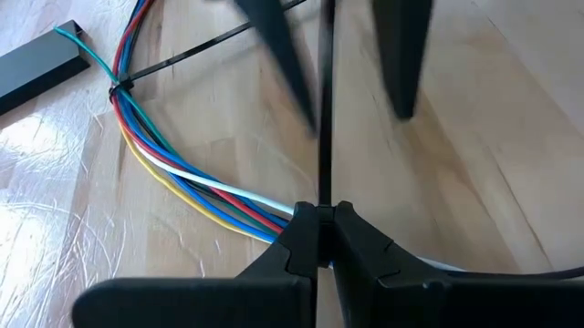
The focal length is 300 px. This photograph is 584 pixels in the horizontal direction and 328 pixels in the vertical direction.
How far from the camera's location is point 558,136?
0.115 meters

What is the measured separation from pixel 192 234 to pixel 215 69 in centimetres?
9.6

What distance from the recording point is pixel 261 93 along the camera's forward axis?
0.512 feet

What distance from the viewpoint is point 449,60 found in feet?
0.462

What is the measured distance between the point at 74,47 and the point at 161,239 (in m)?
0.160

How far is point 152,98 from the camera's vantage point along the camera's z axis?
17.1cm

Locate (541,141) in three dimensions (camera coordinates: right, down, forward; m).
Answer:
(0.098, -0.010, 0.115)

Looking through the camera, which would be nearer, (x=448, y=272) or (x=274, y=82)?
(x=448, y=272)

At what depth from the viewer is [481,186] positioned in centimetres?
11.2

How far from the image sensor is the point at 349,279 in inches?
2.93

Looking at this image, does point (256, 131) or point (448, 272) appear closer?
point (448, 272)

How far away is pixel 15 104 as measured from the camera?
0.195 m

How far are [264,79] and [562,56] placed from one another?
13.9 centimetres

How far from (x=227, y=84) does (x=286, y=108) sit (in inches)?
1.60

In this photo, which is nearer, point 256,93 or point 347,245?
point 347,245

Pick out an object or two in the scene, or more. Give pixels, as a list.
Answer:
- black ziptie strap (323, 186)
- cables (197, 186)

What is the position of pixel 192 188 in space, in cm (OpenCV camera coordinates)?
(-4.7, 1.0, 13.7)

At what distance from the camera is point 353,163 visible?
128 mm
